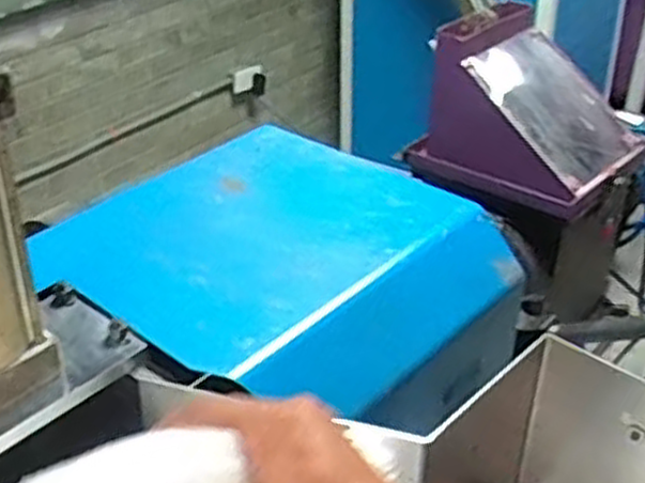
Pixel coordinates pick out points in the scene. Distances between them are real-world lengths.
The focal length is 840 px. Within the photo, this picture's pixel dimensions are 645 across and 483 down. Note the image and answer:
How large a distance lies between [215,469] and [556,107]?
0.988m

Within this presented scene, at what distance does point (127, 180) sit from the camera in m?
2.588

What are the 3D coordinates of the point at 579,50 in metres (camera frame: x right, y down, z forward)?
(0.788, -0.593, 2.687)

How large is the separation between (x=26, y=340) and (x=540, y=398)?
0.443 metres

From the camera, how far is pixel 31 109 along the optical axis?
2.230m

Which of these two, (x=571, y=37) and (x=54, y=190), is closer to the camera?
(x=54, y=190)

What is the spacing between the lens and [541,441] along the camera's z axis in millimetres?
792

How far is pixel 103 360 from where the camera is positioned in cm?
68.4

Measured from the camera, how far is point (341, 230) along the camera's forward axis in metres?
0.839

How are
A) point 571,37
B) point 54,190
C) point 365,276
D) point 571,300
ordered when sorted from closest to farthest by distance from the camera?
point 365,276 → point 571,300 → point 54,190 → point 571,37

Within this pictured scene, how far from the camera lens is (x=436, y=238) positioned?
83.7cm

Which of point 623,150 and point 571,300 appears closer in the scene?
point 623,150

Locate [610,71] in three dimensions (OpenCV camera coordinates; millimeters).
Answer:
(906, -544, 2772)

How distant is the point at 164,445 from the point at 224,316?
0.843ft

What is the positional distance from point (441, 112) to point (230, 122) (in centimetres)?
171.8

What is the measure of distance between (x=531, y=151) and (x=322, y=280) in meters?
0.548

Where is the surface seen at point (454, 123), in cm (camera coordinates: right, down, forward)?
(19.2, -17.5, 126.3)

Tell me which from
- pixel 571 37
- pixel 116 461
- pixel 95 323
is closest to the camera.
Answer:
pixel 116 461

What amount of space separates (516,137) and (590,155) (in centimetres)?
19.8

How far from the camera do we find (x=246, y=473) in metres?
0.472

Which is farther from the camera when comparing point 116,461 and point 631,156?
point 631,156

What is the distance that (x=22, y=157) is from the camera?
88.03 inches

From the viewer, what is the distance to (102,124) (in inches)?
97.03
